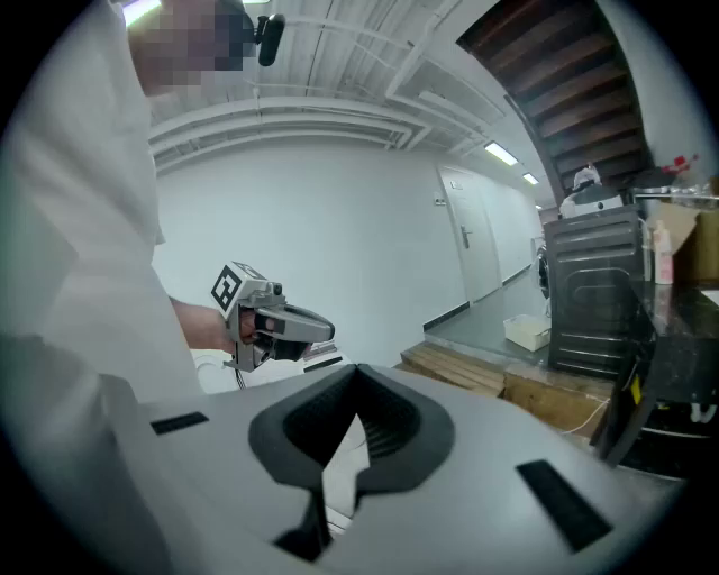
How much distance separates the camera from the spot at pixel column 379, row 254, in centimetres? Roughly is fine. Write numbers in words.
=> one hundred sixty-seven centimetres
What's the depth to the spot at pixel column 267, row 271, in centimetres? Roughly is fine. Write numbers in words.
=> one hundred twenty-eight centimetres
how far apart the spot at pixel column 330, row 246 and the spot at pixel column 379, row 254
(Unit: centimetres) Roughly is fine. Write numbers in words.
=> forty-nine centimetres
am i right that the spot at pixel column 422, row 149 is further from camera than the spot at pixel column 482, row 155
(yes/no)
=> no
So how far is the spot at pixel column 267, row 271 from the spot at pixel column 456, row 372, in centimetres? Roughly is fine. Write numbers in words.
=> one hundred seventy-three centimetres
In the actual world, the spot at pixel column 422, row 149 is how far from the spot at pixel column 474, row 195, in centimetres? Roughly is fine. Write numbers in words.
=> one hundred twenty-five centimetres
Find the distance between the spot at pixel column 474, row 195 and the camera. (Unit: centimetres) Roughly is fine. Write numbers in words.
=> two hundred forty-seven centimetres
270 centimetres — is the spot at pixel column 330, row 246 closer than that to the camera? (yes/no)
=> yes
